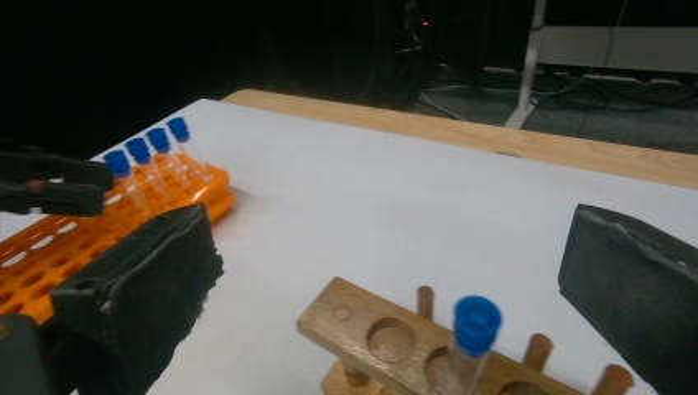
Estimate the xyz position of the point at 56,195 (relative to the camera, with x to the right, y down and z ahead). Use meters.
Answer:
(-0.211, -0.001, 0.257)

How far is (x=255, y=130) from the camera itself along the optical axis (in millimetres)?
543

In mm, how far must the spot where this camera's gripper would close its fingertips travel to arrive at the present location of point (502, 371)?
91

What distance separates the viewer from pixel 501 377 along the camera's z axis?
5.65 inches

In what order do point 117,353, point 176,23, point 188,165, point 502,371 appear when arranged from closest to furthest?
point 117,353 → point 502,371 → point 188,165 → point 176,23

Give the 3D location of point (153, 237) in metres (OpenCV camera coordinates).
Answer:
(-0.038, 0.008, 0.070)

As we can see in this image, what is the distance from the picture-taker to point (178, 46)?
4.316 ft

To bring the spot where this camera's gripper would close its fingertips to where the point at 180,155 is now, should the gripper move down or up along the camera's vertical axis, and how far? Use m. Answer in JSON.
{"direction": "up", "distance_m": 0.046}

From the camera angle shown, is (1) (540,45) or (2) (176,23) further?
(1) (540,45)

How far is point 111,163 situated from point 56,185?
0.124 ft

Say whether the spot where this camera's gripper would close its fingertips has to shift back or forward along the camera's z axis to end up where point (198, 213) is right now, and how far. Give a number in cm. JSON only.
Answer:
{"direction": "back", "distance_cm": 3.1}

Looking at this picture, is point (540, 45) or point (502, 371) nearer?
point (502, 371)

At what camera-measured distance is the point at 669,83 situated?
168.1cm

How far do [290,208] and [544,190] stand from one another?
0.848 feet

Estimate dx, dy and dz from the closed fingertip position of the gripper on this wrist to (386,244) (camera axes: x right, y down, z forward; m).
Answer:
(0.025, 0.037, 0.213)

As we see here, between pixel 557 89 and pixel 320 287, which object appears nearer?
pixel 320 287

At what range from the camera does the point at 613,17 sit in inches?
60.27

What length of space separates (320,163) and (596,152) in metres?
0.329

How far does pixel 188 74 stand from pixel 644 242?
154.9 centimetres

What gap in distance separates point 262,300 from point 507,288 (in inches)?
7.70

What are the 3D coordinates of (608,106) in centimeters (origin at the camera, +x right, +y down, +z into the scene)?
(118.5, -41.3, 161.9)

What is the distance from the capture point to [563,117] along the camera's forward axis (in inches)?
63.01

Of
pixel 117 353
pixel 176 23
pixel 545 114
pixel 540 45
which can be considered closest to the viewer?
pixel 117 353

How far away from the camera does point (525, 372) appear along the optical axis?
144 millimetres

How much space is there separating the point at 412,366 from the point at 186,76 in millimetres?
1483

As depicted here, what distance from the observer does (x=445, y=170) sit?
400 millimetres

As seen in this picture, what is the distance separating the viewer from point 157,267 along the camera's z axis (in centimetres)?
6.6
